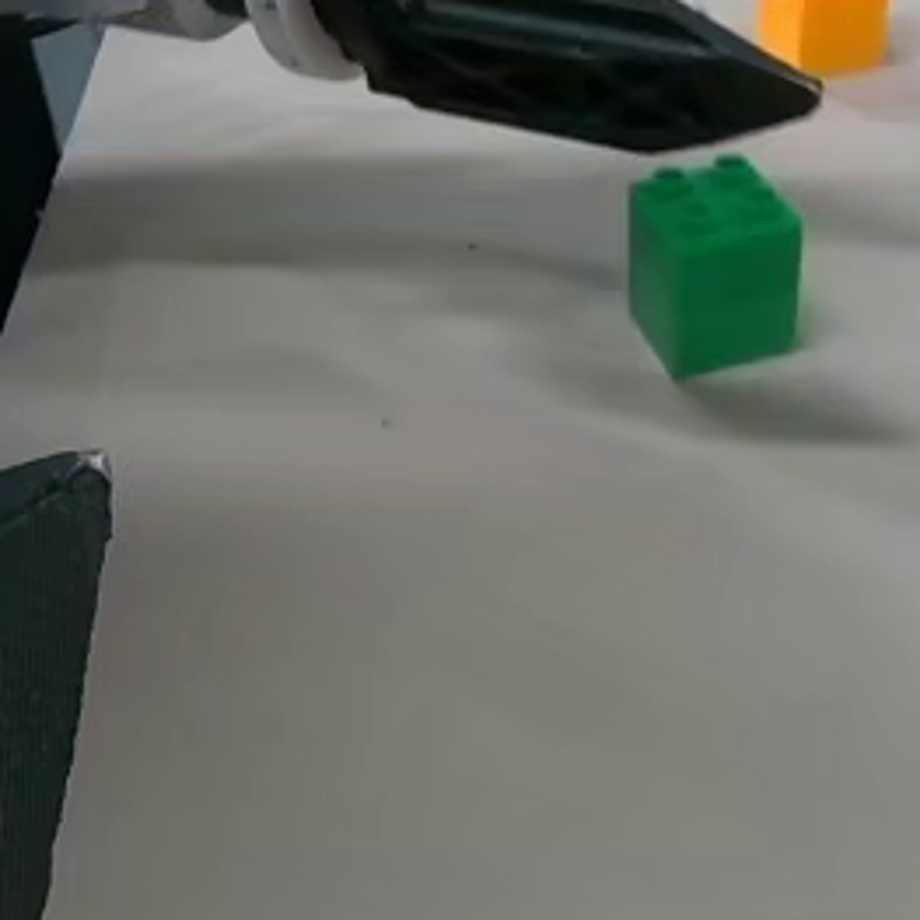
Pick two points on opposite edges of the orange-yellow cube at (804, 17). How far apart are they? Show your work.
Physical size ≈ 4.0 cm
Opposite edges: (757, 17), (890, 17)
Apparent size = 890 − 757 = 133 px
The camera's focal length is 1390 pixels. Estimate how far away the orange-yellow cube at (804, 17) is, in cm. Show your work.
Distance = focal length × physical size / apparent size = 1390 × 4.0 / 133 = 41.8 cm
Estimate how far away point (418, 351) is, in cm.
32.6
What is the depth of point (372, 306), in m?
0.342
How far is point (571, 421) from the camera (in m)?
0.301
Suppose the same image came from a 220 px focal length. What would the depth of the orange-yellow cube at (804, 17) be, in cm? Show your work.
Distance = focal length × physical size / apparent size = 220 × 4.0 / 133 = 6.6 cm
